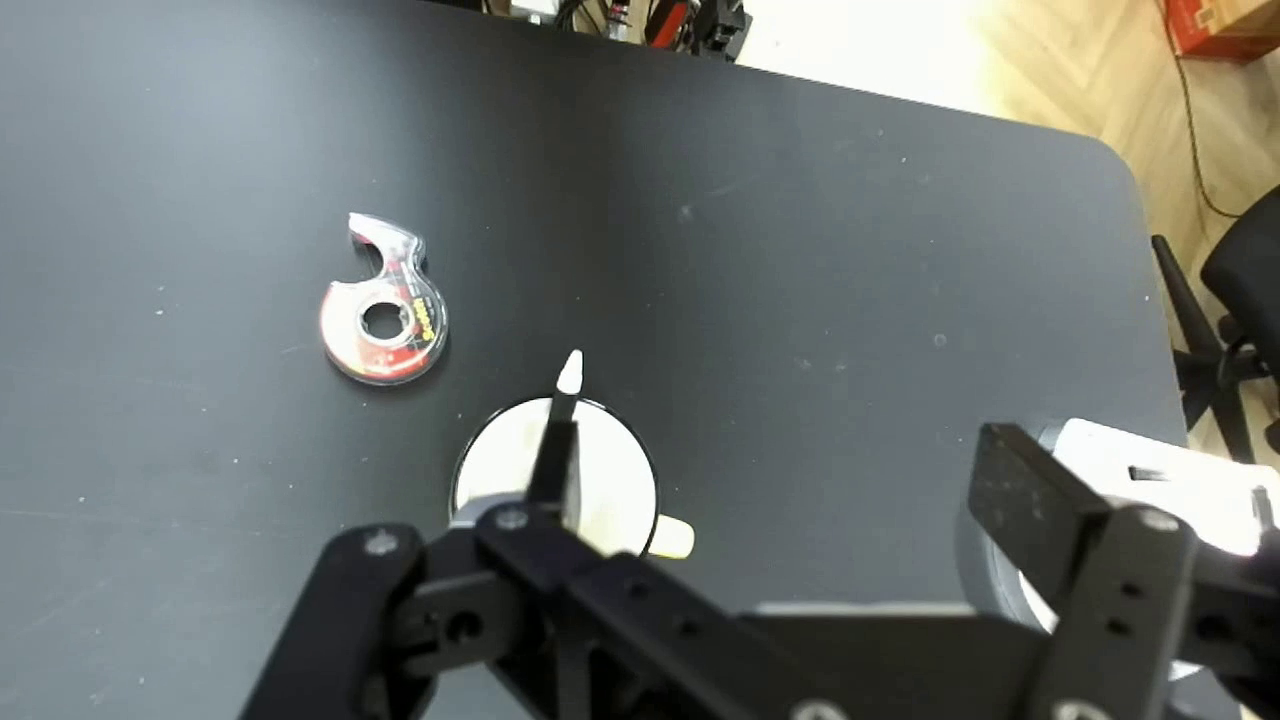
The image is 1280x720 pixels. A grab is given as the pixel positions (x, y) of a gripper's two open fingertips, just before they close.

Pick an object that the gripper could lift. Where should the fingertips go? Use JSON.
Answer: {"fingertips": [[311, 288], [467, 328]]}

